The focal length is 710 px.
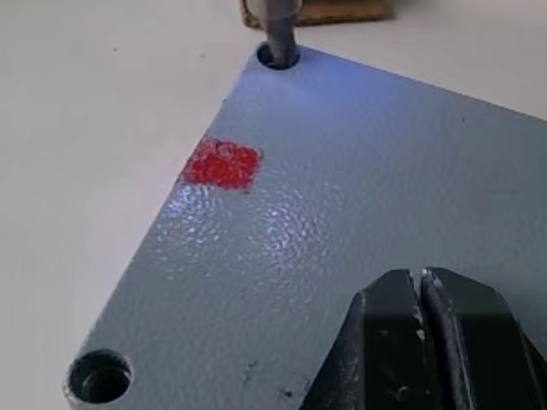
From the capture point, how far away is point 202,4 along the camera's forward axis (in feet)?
0.73

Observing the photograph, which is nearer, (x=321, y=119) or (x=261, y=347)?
(x=261, y=347)

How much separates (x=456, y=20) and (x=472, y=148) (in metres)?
0.12

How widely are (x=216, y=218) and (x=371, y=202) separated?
25 millimetres

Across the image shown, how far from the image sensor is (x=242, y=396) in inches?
3.74

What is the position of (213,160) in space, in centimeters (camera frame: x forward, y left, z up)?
(11.8, 1.0, 0.7)

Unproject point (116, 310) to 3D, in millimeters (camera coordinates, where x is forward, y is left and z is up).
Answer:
(102, 22, -15)

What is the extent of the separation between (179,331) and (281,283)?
0.054 feet

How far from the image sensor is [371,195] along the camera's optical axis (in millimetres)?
115

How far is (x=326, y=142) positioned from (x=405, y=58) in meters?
0.10

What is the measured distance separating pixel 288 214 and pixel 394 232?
0.056 ft

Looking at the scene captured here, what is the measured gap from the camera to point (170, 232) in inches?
4.33

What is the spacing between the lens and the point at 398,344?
0.250ft

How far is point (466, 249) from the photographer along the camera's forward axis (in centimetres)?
10.9

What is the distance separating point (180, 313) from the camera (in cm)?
10.2

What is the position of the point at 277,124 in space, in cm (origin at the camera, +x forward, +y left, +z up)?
(12.3, -0.1, 1.4)

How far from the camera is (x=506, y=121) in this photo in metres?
0.12

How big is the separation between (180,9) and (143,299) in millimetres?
139

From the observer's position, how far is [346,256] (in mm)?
108
